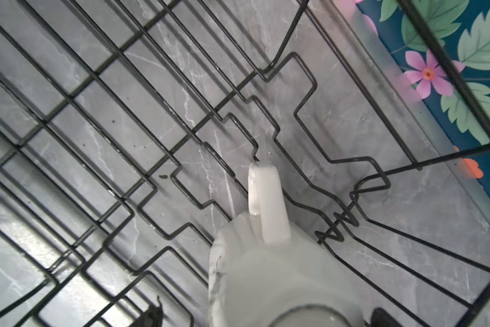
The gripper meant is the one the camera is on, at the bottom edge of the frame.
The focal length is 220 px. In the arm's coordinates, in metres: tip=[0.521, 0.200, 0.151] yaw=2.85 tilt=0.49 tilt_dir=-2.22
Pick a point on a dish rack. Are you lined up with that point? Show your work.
Dish rack: at (53, 269)
Where the gripper would land: (261, 319)
Gap right in the picture ≈ -0.158 m
Gap up in the picture ≈ -0.013 m, ignoring height (the point only appears above the landing spot because of the viewpoint)
Picture right, in the arm's axes = (cos(yaw), sin(yaw)) = (cos(2.85), sin(2.85)) = (-0.958, 0.287)
Picture up, in the arm's axes = (-sin(yaw), cos(yaw)) = (-0.287, -0.958)
Move = gap right × picture right + gap up × picture up = -0.158 × (-0.958, 0.287) + (-0.013) × (-0.287, -0.958) = (0.155, -0.033) m
New position = tip + move = (0.521, 0.200) + (0.155, -0.033) = (0.676, 0.167) m
Length of the move = √(0.155² + (-0.033)²) = 0.158 m
Lined up (within 0.02 m)? 0.158 ≥ 0.02, so no
